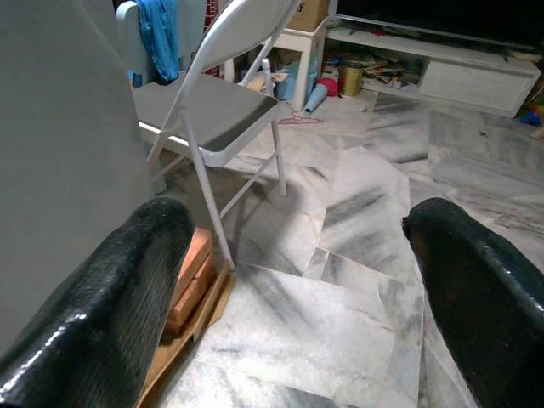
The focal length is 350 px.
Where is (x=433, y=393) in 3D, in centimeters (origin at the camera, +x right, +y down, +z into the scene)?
(39.2, 47.0, 82.5)

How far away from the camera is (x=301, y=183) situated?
138.7cm

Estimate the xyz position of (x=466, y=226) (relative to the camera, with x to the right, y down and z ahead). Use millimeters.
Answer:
(45, 6, 79)

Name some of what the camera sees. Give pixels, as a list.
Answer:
- white folding chair [212, 103]

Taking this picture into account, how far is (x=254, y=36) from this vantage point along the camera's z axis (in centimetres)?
79.8

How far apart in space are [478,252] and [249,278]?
979 mm

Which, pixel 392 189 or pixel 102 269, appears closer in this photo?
pixel 102 269

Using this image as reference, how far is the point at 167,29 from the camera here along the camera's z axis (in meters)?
0.97

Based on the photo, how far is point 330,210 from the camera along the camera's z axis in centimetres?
127.9

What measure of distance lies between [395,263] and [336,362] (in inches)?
15.93

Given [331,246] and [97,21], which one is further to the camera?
[331,246]

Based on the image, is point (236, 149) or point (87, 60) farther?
point (236, 149)

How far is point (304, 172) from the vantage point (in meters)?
1.44

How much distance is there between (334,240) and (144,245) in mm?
1128

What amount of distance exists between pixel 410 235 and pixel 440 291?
0.072 feet

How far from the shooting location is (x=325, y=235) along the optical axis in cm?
117.9

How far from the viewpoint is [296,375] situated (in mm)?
827

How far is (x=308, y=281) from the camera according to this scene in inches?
40.49
